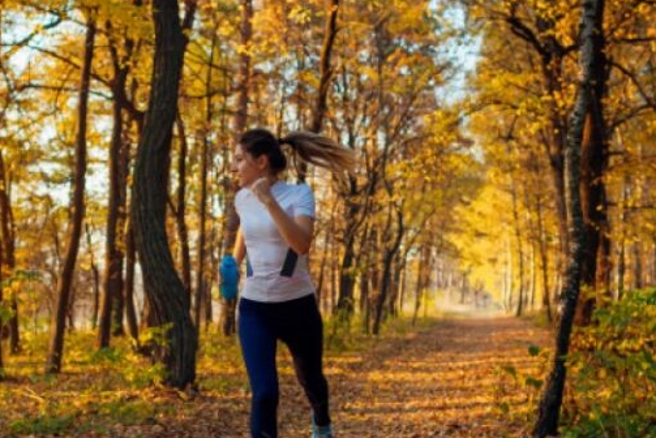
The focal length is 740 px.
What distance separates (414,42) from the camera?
71.3 ft

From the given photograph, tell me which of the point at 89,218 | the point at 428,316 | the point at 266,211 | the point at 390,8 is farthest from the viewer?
the point at 428,316

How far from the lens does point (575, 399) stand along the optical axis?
26.2 ft

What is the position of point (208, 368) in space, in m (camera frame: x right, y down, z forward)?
(-2.26, 2.81, 13.67)

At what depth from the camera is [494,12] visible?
11.3 m

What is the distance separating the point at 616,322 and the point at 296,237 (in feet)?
11.1

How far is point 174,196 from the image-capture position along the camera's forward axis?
2428 centimetres

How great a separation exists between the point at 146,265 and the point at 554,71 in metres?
7.54

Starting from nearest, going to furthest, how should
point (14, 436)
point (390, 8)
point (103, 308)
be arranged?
point (14, 436) → point (103, 308) → point (390, 8)

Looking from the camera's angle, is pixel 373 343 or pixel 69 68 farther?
pixel 373 343

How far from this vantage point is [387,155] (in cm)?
2322

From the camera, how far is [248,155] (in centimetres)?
498

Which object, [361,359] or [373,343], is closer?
[361,359]

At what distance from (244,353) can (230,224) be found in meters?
13.9

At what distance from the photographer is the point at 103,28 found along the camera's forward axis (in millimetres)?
14008

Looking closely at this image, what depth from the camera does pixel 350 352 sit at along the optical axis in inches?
759

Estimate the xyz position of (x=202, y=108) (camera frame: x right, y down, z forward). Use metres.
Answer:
(-3.28, -2.87, 19.22)

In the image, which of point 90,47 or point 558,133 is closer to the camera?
point 90,47

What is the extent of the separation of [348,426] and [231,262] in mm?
5241

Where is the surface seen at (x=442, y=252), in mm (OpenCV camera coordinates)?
(6630, 1958, 43387)

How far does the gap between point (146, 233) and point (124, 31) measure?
4015 millimetres

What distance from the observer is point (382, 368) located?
16673mm

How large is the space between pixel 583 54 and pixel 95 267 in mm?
23081
